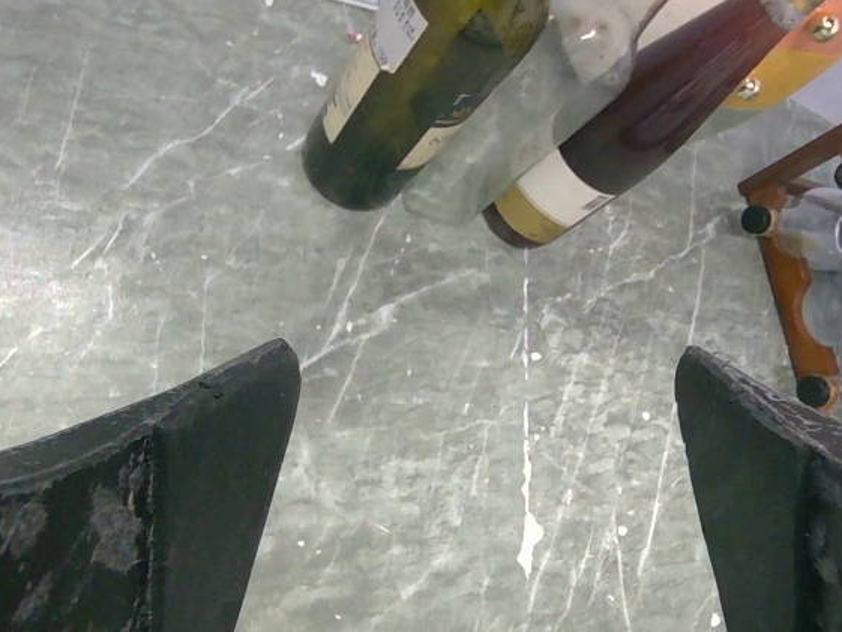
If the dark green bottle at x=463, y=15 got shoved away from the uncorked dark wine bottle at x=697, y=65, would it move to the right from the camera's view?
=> no
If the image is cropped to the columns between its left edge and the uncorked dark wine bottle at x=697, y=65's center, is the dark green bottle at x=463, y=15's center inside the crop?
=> yes
